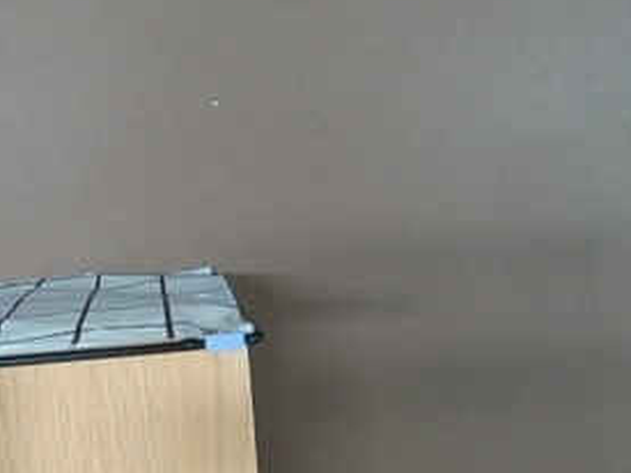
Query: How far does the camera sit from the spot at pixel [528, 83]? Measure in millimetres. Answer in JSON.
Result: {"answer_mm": 599}
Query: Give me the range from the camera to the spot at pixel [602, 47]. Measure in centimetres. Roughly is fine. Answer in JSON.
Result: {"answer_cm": 61}
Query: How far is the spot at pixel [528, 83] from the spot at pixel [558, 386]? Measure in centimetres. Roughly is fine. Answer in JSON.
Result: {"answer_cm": 20}
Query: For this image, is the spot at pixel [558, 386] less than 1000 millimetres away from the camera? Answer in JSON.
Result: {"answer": true}
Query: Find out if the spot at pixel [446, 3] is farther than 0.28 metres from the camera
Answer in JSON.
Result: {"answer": true}
